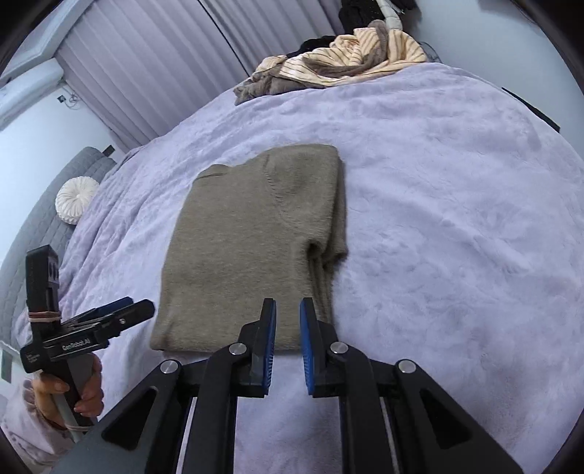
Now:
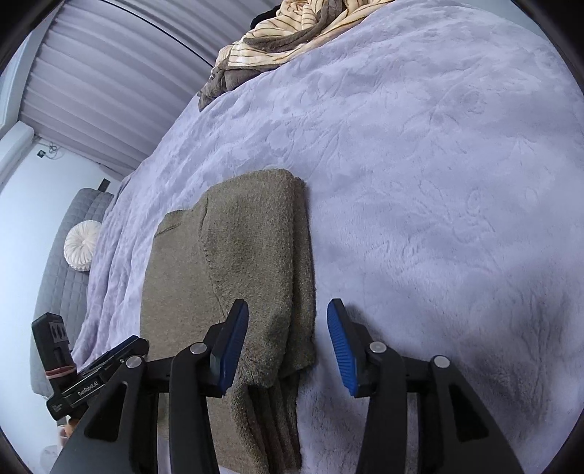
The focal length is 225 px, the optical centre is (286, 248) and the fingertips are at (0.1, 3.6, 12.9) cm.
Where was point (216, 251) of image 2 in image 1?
[278, 180]
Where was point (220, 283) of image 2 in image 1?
[279, 198]
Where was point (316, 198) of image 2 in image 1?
[350, 168]
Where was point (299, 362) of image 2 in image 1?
[339, 247]
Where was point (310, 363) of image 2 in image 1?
[345, 252]
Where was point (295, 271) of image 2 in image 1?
[336, 199]
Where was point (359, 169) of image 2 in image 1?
[381, 156]
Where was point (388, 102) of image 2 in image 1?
[403, 126]
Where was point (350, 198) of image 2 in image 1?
[374, 169]
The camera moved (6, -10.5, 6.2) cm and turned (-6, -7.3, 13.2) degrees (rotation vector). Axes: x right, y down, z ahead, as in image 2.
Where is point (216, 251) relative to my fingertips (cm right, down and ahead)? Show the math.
Match in image 1: (278, 180)
Lens distortion: small
With the camera's turn undone = (278, 180) rotated by (6, 7.3, -13.2) degrees = (288, 154)
Parallax in y = 154 - 251 = -97 px
Pixels from centre = 154 - 248 = -94 px
Depth = (focal length * move down - pixels from centre * move ahead) / parallax = (225 * (-10.5) - (-94) * 6.2) / (-97) = (-2362.5 - (-582.8)) / (-97) = -1779.7 / (-97) = 18.3 cm
Right of the camera = (x - centre x) * depth / focal length = (216 - 286) * 18.3 / 225 = -5.7 cm
Down from the camera = (y - centre y) * depth / focal length = (251 - 248) * 18.3 / 225 = 0.2 cm
From the fingertips = (right, down, depth) - fingertips = (-5.7, 0.2, 18.3) - (0.1, 3.6, 12.9) = (-5.8, -3.4, 5.4) cm
Between the fingers? no
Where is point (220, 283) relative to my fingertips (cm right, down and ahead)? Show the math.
Match in image 1: (279, 198)
Lens distortion: small
With the camera's turn undone = (279, 198) rotated by (6, 7.3, -13.2) degrees = (293, 172)
Parallax in y = 172 - 283 = -111 px
Pixels from centre = 172 - 248 = -76 px
Depth = (focal length * move down - pixels from centre * move ahead) / parallax = (225 * (-10.5) - (-76) * 6.2) / (-111) = (-2362.5 - (-471.2)) / (-111) = -1891.3 / (-111) = 17.0 cm
Right of the camera: about -5.2 cm
Down from the camera: about 2.7 cm
From the fingertips = (right, down, depth) - fingertips = (-5.2, 2.7, 17.0) - (0.1, 3.6, 12.9) = (-5.3, -0.9, 4.1) cm
Between the fingers? no
